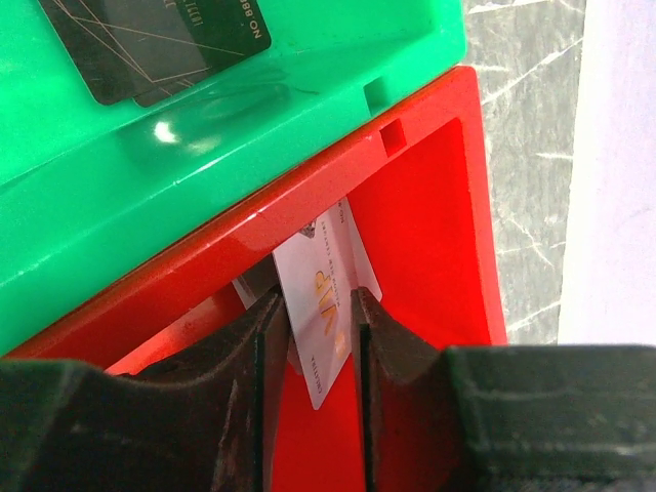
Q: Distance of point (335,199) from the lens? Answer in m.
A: 0.086
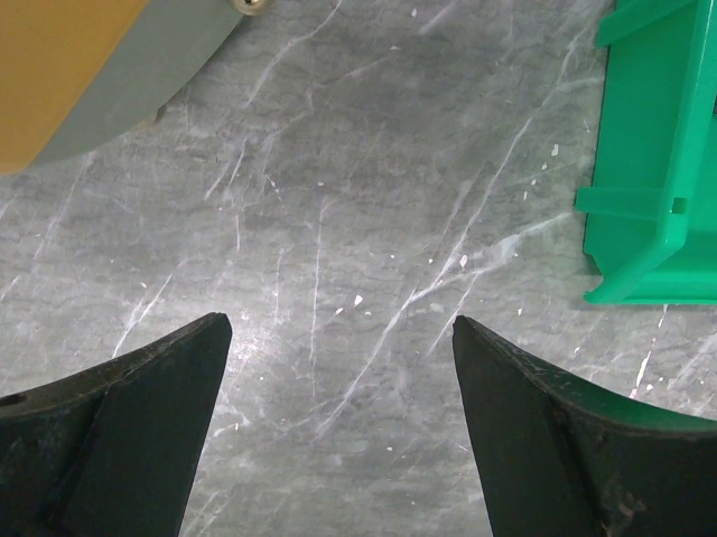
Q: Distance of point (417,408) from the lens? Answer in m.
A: 0.280
